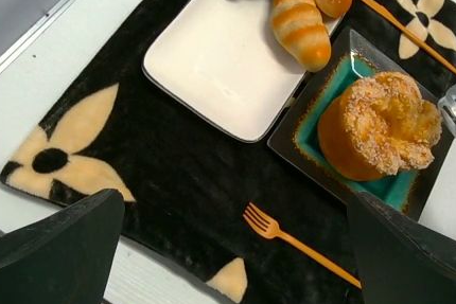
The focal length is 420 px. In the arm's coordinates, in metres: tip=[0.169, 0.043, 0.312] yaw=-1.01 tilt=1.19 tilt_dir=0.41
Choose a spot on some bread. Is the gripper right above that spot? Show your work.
Bread: at (392, 129)
Going straight down, the gripper lands at: (147, 243)
Gap right in the image ≈ 0.256 m
Gap up in the image ≈ 0.129 m
Image right, in the arm's axes = (cos(yaw), sin(yaw)) = (cos(-1.01), sin(-1.01)) = (0.532, -0.847)
Image up, in the arm's axes = (-sin(yaw), cos(yaw)) = (0.847, 0.532)
Move = gap right * image right + gap up * image up = 0.256 * (0.532, -0.847) + 0.129 * (0.847, 0.532) = (0.245, -0.148) m
Target = tip + move = (0.169, 0.043) + (0.245, -0.148) = (0.414, -0.105) m
Distance to move = sqrt(0.245^2 + (-0.148)^2) = 0.286 m
Lined up (within 0.02 m)? 0.286 >= 0.02, so no
